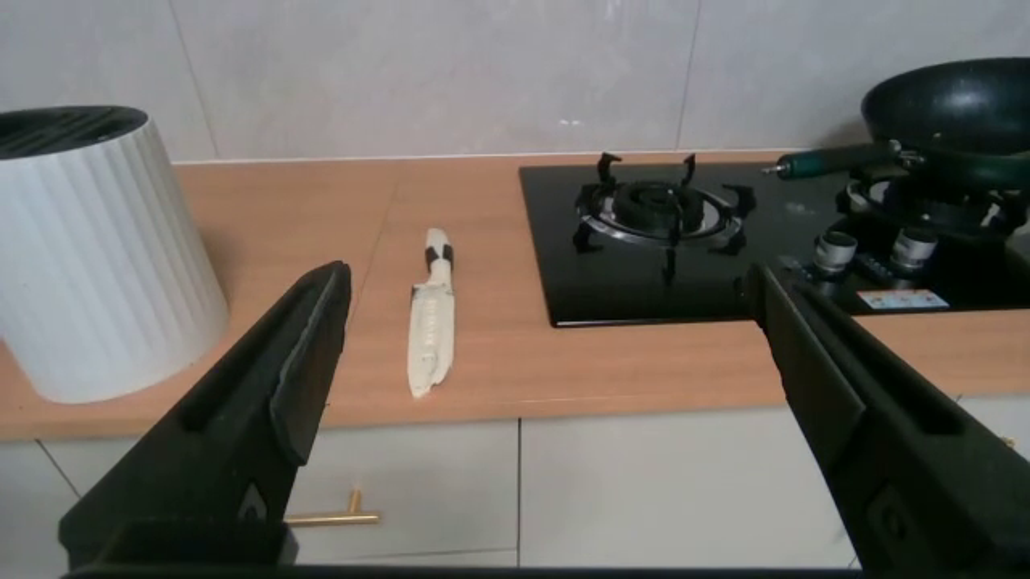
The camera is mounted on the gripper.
The width of the knife is 3.9 centimeters.
The camera sees the holder at a depth of 36.5 centimeters.
The knife is at a depth of 46.7 centimeters.
